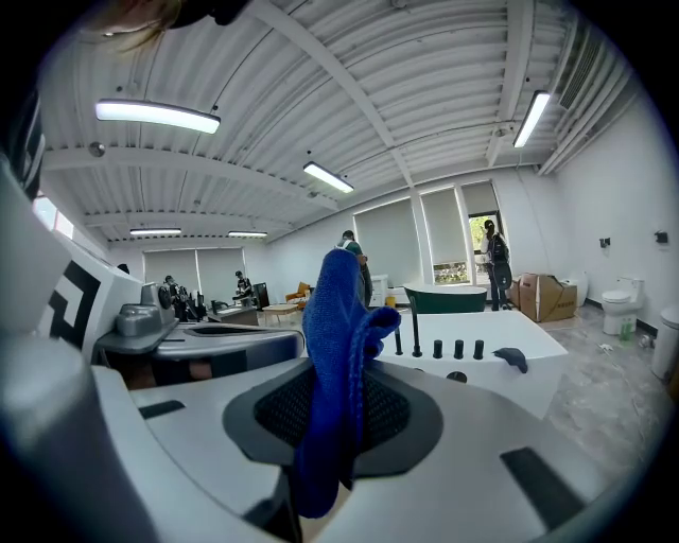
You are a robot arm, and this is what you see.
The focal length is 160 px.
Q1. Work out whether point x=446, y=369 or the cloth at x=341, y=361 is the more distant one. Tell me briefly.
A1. Point x=446, y=369 sits farther back.

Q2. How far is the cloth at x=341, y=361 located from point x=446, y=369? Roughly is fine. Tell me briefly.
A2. ~3 feet

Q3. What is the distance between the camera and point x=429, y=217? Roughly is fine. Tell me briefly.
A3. That's 10 feet.

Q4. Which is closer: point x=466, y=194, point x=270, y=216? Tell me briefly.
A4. Point x=466, y=194, by the look of it.

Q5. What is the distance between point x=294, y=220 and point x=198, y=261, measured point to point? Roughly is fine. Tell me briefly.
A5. 10 feet or so.

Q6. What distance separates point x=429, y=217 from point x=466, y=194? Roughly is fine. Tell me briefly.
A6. Approximately 3 feet.

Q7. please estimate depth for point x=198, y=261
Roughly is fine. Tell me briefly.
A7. Maybe 12 feet.

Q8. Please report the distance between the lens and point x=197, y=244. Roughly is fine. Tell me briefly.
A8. Point x=197, y=244 sits about 12 feet away.

